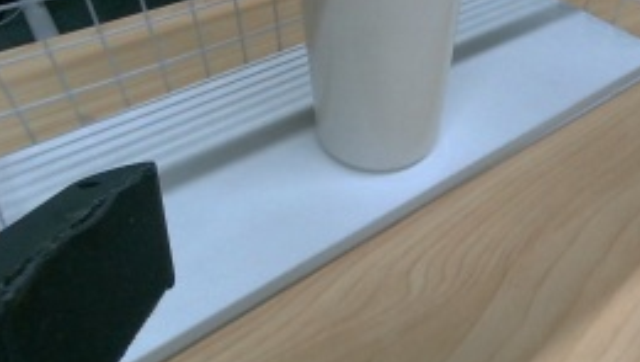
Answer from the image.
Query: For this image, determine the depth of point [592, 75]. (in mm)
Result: Around 323 millimeters.
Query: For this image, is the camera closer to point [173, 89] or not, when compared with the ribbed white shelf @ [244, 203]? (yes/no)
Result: No.
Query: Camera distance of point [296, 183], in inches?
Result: Around 10.5 inches.
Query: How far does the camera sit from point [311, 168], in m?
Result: Around 0.273 meters.
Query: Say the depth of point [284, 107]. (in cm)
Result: Around 31.0 centimeters.
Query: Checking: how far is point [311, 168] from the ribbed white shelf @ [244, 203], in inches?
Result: Around 1.5 inches.
